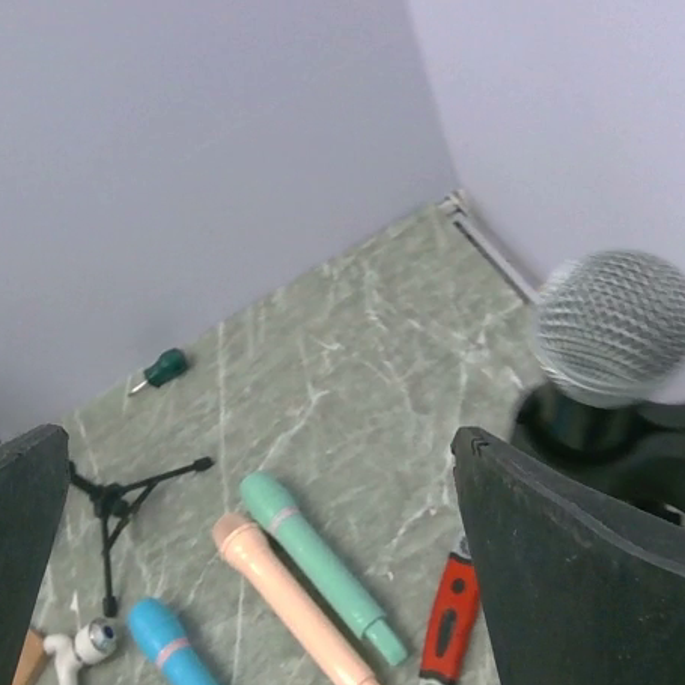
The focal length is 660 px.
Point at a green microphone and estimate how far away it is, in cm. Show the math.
Location: (267, 497)
Endpoints: (246, 477), (404, 659)
Span in the image = sqrt((404 - 246)^2 + (659 - 477)^2) = 241 px
True span ≈ 23.1 cm
Depth = focal length * true span / span in the image = 660 * 23.1 / 241 = 63.3 cm
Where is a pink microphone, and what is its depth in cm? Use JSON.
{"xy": [235, 533], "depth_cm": 64.7}
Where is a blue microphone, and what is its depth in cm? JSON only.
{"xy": [155, 628], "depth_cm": 62.9}
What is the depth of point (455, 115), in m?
0.72
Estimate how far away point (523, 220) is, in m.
0.70
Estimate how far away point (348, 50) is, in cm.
69.3
